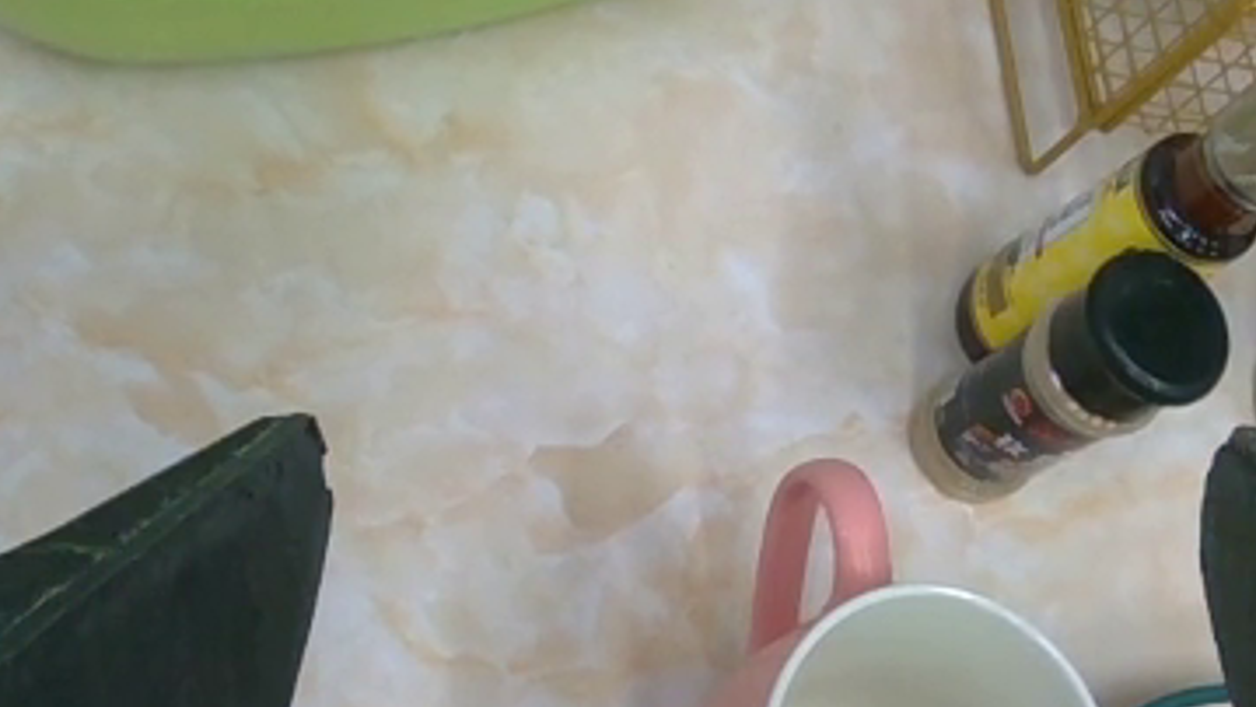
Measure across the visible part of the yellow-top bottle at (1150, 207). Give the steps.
True size ≈ 2.9 cm
Endpoints: (1126, 166), (1183, 262)
Size in the image = √((1183 − 1126)² + (262 − 166)²) = 112 px
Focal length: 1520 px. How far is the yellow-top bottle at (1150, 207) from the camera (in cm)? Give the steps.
Depth = focal length × true size ÷ size in the image = 1520 × 2.9 ÷ 112 = 39.4 cm
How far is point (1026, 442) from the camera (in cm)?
41.3
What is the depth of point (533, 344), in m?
0.427
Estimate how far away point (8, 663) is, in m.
0.089
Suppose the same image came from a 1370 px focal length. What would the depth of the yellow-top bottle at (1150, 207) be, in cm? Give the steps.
Depth = focal length × true size ÷ size in the image = 1370 × 2.9 ÷ 112 = 35.5 cm
